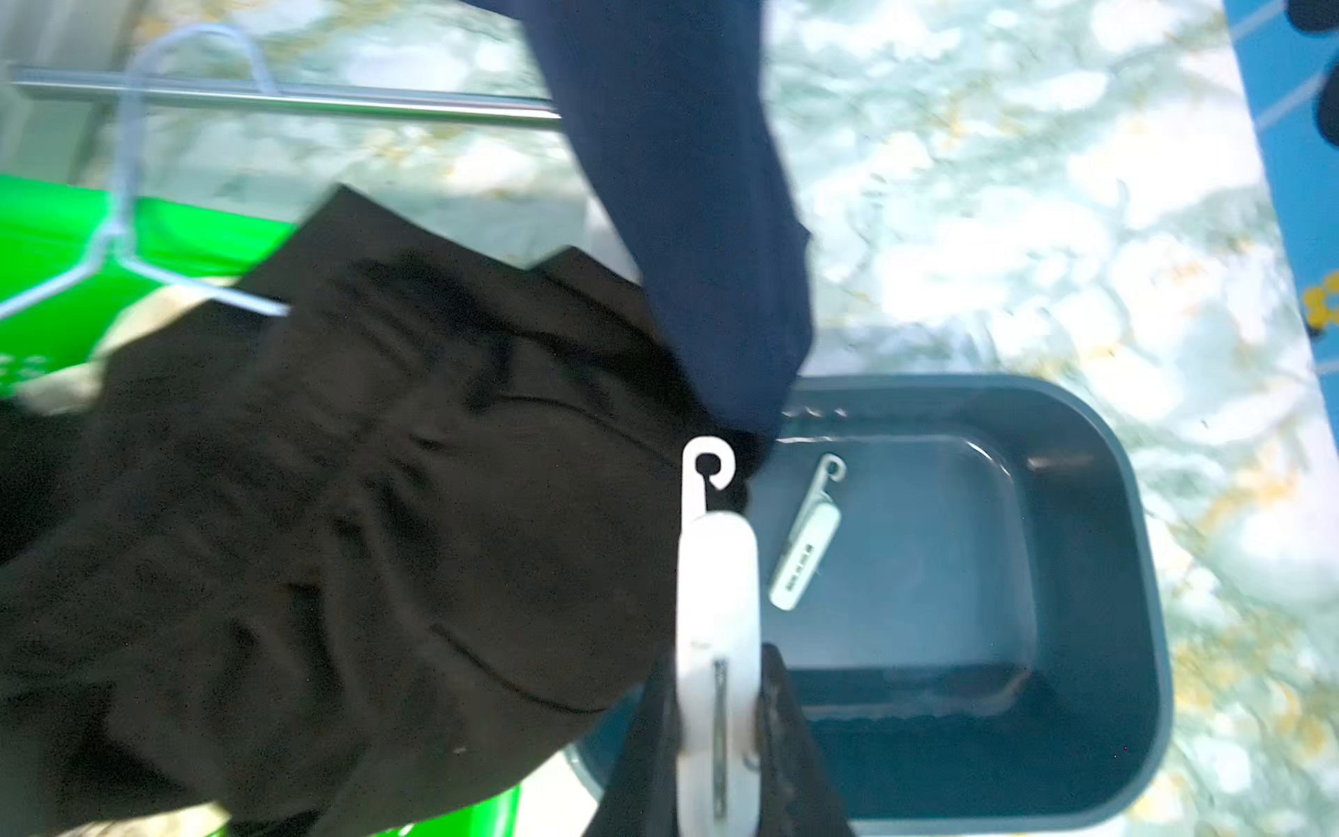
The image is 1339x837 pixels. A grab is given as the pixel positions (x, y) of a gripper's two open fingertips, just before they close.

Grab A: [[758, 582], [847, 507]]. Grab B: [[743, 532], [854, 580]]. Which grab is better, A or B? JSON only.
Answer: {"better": "B", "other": "slips"}

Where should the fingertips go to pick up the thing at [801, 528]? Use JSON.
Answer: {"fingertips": [[776, 515], [841, 552]]}

